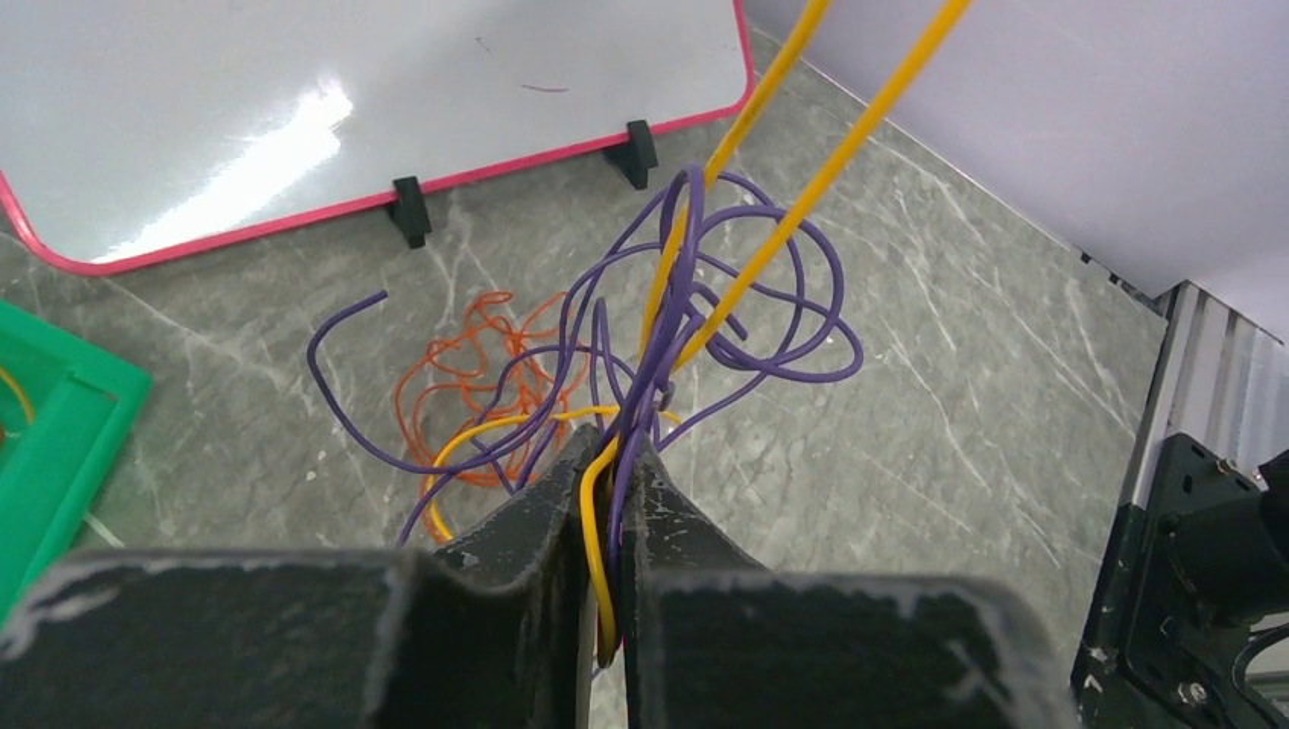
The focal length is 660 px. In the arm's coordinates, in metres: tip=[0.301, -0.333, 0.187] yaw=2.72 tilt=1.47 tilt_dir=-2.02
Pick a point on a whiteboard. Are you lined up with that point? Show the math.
Whiteboard: pixel (216, 122)
Where the gripper would land, going straight down: (530, 616)
Gap right in the image ≈ -0.182 m
Gap up in the image ≈ 0.208 m
Image right, in the arm's axes = (cos(yaw), sin(yaw)) = (cos(2.72), sin(2.72)) = (-0.912, 0.409)
Image up, in the arm's axes = (-sin(yaw), cos(yaw)) = (-0.409, -0.912)
Move = gap right × image right + gap up × image up = -0.182 × (-0.912, 0.409) + 0.208 × (-0.409, -0.912) = (0.081, -0.264) m
New position = tip + move = (0.301, -0.333) + (0.081, -0.264) = (0.382, -0.597) m
Distance to move = √(0.081² + (-0.264)²) = 0.276 m
Lined up (within 0.02 m)? 0.276 ≥ 0.02, so no
